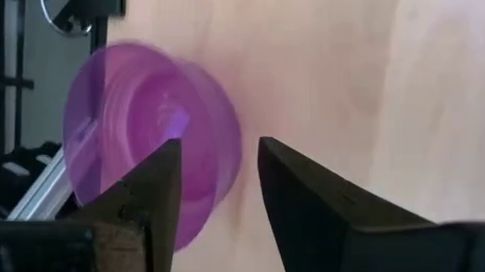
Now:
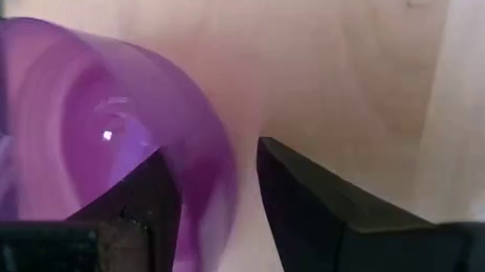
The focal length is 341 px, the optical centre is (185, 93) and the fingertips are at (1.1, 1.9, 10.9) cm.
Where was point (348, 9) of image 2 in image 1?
[335, 41]
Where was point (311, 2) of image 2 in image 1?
[314, 36]
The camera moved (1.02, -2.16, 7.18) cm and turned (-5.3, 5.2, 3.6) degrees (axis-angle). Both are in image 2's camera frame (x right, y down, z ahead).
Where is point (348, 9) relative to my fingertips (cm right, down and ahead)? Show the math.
Same point in image 1: (335, 41)
Lens distortion: small
Corrected for the turn = (335, 41) rotated by (5.3, -5.2, -3.6) degrees = (297, 2)
Shift in x = 297 − 348 = -51 px
Pixels from centre = 297 − 185 = 112 px
Depth = (focal length × move right − pixels from centre × move ahead) ÷ shift = (341 × 1.02 − 112 × 7.18) ÷ (-51) = (347.82 − 804.16) ÷ (-51) = -456.34 ÷ (-51) = 8.9 cm
Right of the camera = (x − centre x) × depth ÷ focal length = (348 − 185) × 8.9 ÷ 341 = 4.3 cm
Down from the camera = (y − centre y) × depth ÷ focal length = (9 − 93) × 8.9 ÷ 341 = -2.2 cm
Offset = (right, down, depth) − fingertips = (4.3, -2.2, 8.9) − (1.1, 1.9, 10.9) = (3.2, -4.1, -2.0) cm
Between the fingers? no
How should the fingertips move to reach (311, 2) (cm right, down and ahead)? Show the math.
Same point in image 1: (314, 36)
Lens distortion: small
Corrected for the turn = (314, 36) rotated by (5.3, -5.2, -3.6) degrees = (277, -2)
Shift in x = 277 − 311 = -34 px
Pixels from centre = 277 − 185 = 92 px
Depth = (focal length × move right − pixels from centre × move ahead) ÷ shift = (341 × 1.02 − 92 × 7.18) ÷ (-34) = (347.82 − 660.56) ÷ (-34) = -312.74 ÷ (-34) = 9.2 cm
Right of the camera = (x − centre x) × depth ÷ focal length = (311 − 185) × 9.2 ÷ 341 = 3.4 cm
Down from the camera = (y − centre y) × depth ÷ focal length = (2 − 93) × 9.2 ÷ 341 = -2.5 cm
Offset = (right, down, depth) − fingertips = (3.4, -2.5, 9.2) − (1.1, 1.9, 10.9) = (2.3, -4.4, -1.7) cm
Between the fingers? no
